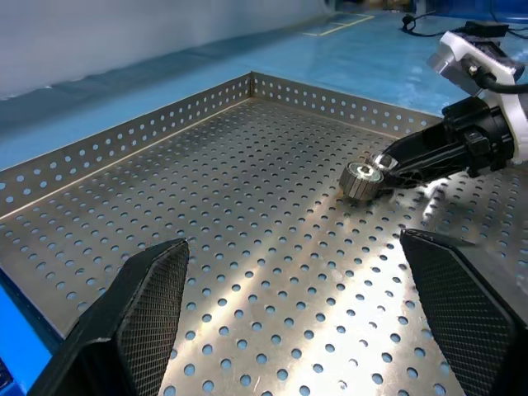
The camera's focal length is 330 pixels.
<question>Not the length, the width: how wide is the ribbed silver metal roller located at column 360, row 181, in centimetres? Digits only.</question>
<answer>3.7</answer>
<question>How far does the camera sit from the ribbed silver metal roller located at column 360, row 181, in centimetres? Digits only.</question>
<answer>29.4</answer>
